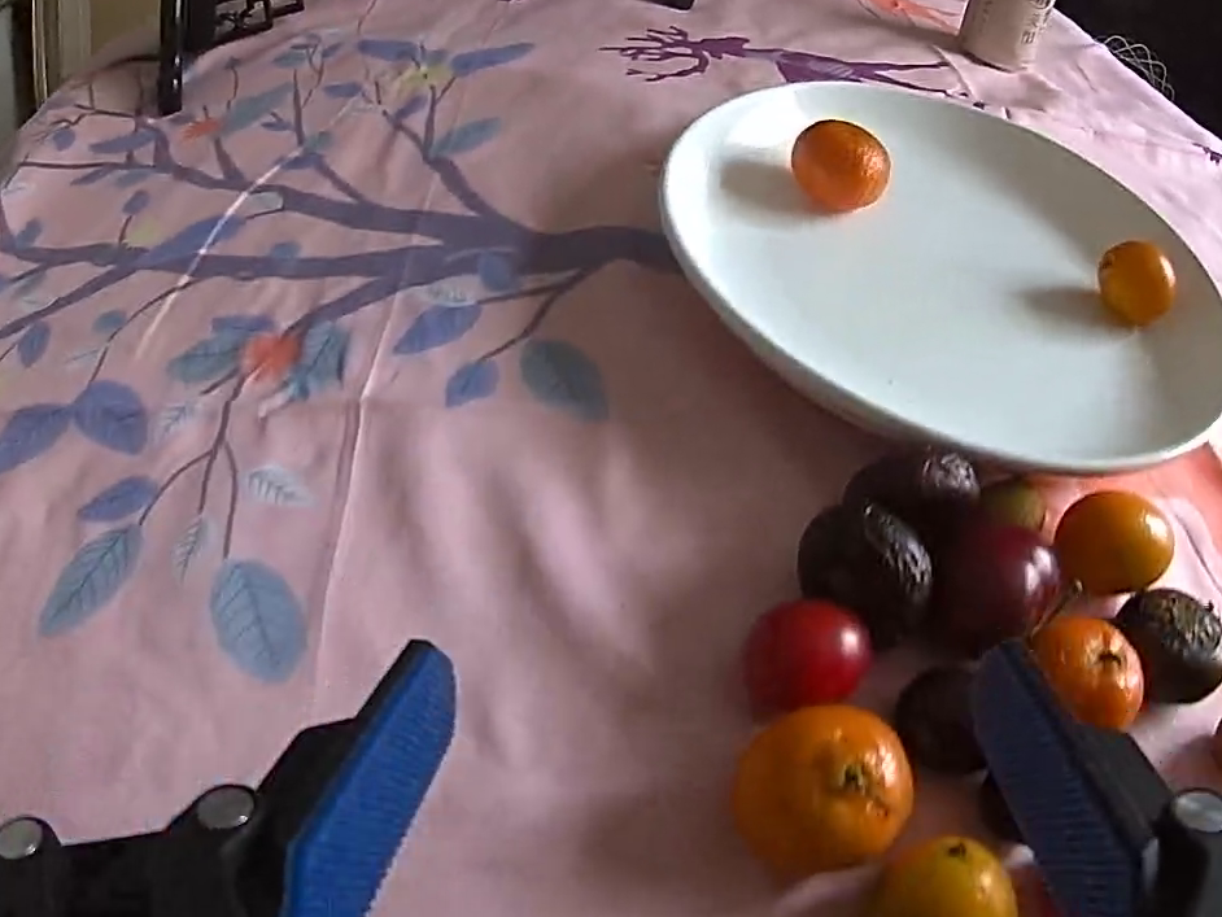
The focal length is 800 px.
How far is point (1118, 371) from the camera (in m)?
0.302
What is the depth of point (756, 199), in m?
0.335
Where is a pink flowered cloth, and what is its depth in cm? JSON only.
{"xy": [347, 358], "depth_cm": 25.9}
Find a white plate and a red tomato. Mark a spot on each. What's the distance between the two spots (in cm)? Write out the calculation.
White plate: at (945, 311), depth ≈ 30.9 cm
Red tomato: at (808, 651), depth ≈ 18.5 cm
Difference across the image ≈ 12.4 cm
Depth difference = 30.9 - 18.5 = 12.4 cm
Distance = sqrt(difference across the image^2 + depth difference^2) = sqrt(12.4^2 + 12.4^2) = 17.5 cm
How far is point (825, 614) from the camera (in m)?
0.191
